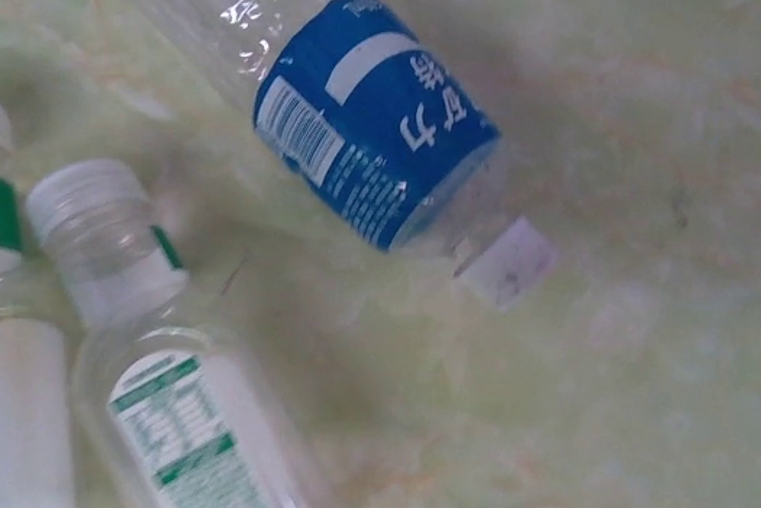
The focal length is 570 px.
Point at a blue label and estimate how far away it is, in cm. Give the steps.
Position in the image: (358, 108)
Opposite edges: (291, 40), (448, 197)
Size in pixels = √((448 - 291)² + (197 - 40)²) = 222 px
Actual size ≈ 7.1 cm
Distance from the camera = focal length · actual size / size in pixels = 570 · 7.1 / 222 = 18.2 cm
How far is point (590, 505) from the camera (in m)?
0.229
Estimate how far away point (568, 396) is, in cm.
23.2
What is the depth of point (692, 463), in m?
0.231
